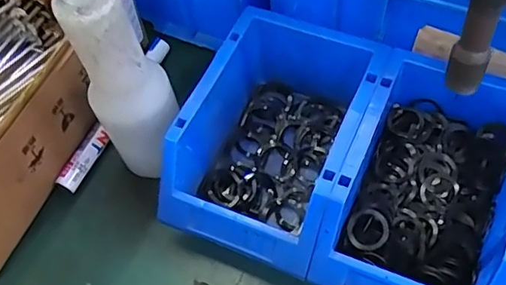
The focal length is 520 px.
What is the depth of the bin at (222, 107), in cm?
35.1
